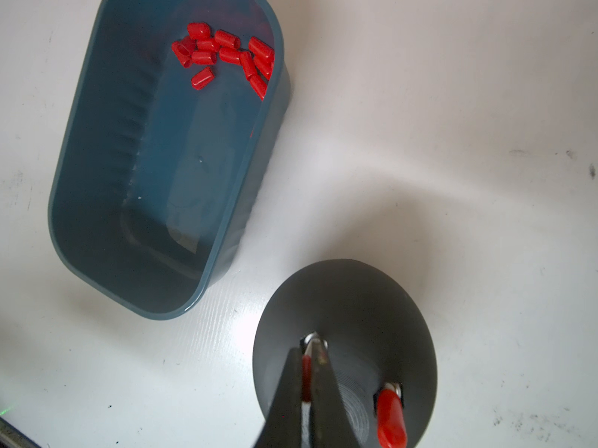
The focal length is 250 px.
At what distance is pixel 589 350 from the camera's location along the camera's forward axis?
194 millimetres

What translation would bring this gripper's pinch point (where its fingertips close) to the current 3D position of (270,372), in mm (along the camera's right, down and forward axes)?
(-18, 30, 49)

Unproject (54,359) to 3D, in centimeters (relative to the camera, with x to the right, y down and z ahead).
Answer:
(-31.0, 16.0, 32.5)

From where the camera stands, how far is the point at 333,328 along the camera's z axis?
133 millimetres

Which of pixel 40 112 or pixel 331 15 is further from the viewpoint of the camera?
pixel 40 112

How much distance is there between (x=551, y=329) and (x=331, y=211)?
196 millimetres

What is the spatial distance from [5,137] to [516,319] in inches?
23.52

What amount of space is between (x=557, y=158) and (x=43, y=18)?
0.556m

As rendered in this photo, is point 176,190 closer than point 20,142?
Yes

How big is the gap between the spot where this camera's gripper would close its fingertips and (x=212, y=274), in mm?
124

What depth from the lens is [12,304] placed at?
1.106ft

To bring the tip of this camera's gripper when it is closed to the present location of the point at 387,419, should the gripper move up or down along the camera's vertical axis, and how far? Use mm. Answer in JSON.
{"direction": "down", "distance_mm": 28}

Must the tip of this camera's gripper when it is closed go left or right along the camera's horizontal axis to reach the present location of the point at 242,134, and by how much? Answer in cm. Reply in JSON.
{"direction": "left", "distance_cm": 5.8}

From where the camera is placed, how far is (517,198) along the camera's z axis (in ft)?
0.658

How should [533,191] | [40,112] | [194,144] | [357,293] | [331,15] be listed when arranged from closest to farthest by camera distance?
[357,293], [533,191], [331,15], [194,144], [40,112]

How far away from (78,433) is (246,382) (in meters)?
0.245

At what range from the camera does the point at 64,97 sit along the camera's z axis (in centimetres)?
30.3

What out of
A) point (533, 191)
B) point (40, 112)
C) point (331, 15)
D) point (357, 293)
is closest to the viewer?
point (357, 293)

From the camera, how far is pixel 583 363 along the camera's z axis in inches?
7.68

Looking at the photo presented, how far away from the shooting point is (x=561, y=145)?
0.631ft

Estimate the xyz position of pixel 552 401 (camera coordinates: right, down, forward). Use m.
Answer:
(0.204, 0.134, 0.201)

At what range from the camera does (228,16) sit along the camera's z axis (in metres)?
0.221

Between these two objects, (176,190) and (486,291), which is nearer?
(486,291)

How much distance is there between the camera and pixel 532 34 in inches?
7.64

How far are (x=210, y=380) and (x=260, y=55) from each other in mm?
310

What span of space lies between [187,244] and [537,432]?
1.149ft

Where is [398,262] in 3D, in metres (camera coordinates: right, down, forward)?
(0.089, 0.032, 0.223)
